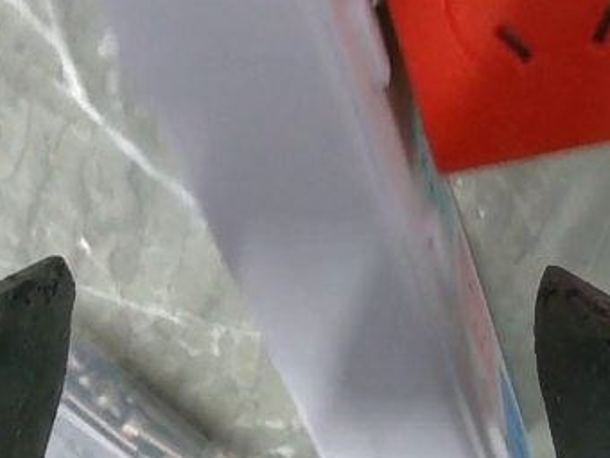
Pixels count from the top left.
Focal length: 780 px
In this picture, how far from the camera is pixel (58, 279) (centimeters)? 14.1
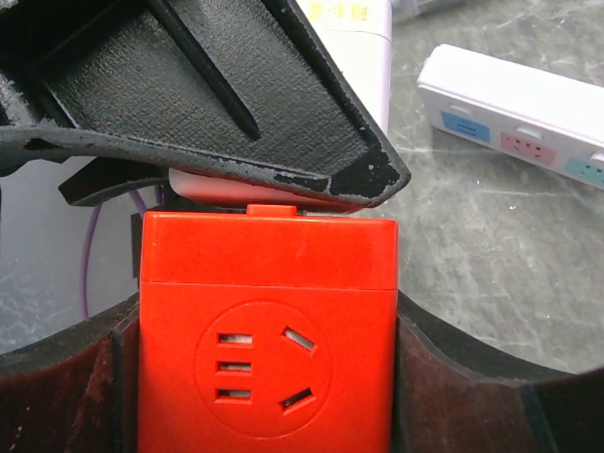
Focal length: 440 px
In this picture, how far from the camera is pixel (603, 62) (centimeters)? 30.6
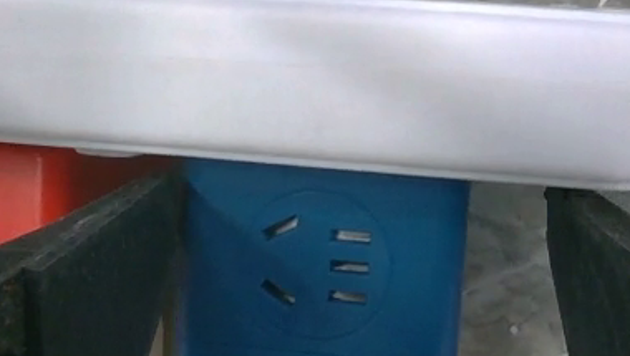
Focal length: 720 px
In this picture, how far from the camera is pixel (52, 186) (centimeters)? 16.0
